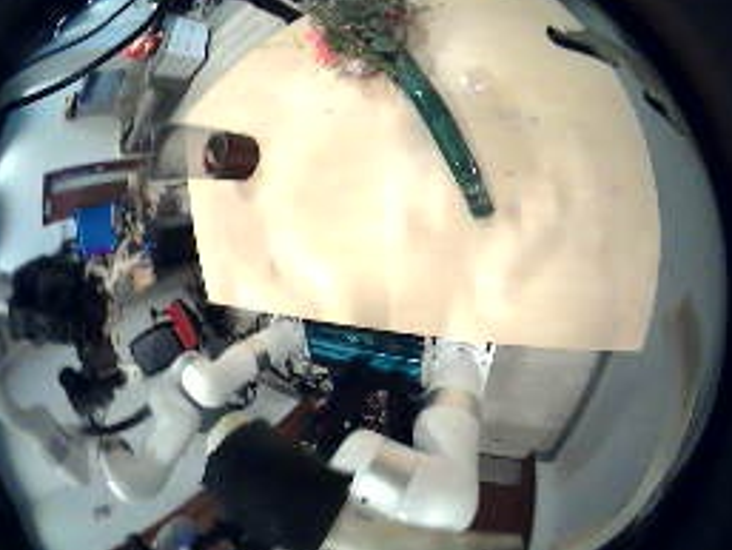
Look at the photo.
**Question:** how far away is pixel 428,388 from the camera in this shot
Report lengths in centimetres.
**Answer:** 33.0

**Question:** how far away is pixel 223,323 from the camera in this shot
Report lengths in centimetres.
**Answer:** 206.5

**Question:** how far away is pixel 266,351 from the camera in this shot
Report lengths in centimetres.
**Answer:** 46.8

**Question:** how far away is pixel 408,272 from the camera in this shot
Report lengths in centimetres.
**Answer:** 36.8

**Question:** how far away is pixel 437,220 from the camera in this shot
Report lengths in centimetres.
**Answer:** 33.0

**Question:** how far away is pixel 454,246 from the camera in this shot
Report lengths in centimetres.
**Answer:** 32.8

